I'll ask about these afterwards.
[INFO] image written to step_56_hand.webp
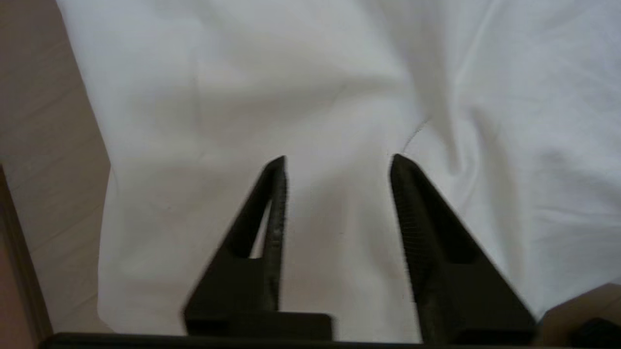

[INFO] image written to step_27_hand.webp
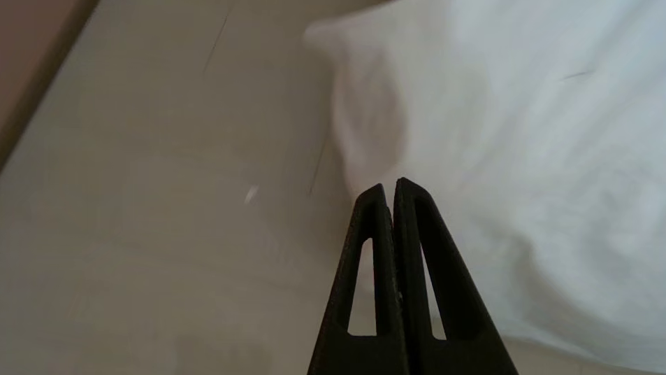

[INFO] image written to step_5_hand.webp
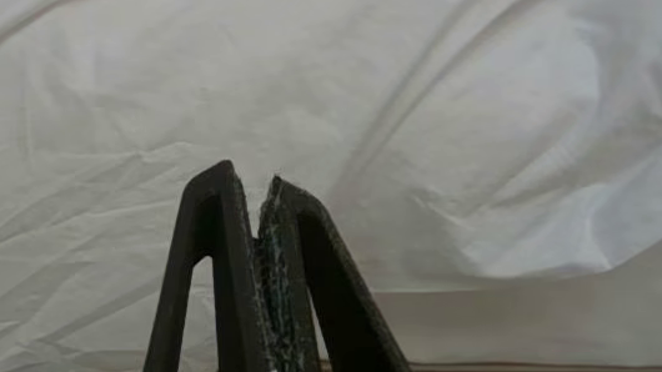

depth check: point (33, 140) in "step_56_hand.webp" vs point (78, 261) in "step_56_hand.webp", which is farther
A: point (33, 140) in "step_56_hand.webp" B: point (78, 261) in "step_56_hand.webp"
A
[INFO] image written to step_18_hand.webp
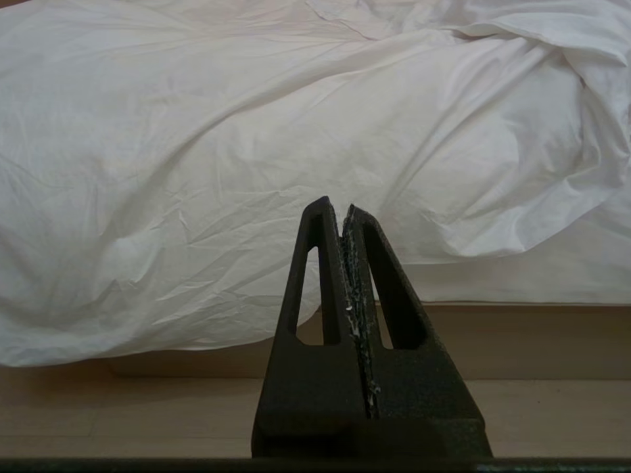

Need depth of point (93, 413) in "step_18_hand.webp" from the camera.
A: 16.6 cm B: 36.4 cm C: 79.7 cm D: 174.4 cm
C
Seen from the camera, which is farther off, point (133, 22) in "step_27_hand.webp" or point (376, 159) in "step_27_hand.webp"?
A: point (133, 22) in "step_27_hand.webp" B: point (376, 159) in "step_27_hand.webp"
A
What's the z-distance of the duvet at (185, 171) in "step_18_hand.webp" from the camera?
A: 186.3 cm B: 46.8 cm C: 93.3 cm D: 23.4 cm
B
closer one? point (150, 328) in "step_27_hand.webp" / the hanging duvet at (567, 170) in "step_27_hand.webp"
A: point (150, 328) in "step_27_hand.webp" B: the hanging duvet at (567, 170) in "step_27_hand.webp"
B
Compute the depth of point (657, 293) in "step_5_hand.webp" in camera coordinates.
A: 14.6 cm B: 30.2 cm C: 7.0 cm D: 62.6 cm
D
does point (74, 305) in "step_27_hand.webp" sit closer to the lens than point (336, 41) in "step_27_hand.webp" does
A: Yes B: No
B
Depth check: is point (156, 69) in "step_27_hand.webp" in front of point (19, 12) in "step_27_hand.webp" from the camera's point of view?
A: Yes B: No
B
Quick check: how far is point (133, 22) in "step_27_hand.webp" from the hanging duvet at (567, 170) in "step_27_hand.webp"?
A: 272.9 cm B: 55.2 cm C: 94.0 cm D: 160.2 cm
C
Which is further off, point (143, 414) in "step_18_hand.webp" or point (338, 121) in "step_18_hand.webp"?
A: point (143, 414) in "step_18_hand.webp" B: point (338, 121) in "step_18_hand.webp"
A
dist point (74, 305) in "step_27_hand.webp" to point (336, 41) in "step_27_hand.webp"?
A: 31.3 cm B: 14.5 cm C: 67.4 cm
C
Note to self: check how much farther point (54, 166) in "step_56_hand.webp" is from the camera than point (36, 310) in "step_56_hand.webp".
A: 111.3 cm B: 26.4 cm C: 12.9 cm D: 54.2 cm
C
